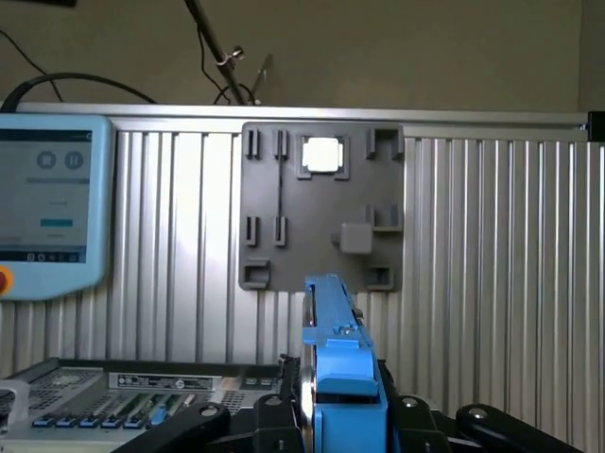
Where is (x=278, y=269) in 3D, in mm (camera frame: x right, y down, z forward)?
(-30, 49, 475)

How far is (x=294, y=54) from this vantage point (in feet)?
4.39

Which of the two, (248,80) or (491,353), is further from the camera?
(248,80)

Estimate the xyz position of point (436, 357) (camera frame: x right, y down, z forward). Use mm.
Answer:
(173, 163, 476)

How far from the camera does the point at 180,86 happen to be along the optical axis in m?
1.34

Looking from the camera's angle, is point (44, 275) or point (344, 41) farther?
point (344, 41)

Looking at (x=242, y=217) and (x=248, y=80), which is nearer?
(x=242, y=217)

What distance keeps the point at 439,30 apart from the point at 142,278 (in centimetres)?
137.7

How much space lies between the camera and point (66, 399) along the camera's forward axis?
1.252ft

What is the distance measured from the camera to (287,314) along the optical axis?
48.0 cm

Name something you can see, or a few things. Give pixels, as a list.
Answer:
- flat silver-grey metal disk (307, 400)

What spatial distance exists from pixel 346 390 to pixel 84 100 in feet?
5.15

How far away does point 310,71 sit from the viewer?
4.383ft

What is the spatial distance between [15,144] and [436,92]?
1283 millimetres

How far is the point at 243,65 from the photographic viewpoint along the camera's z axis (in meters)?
1.33

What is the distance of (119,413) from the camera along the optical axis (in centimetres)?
35.4

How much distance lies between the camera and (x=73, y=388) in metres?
0.41

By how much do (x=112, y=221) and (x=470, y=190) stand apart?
0.47m
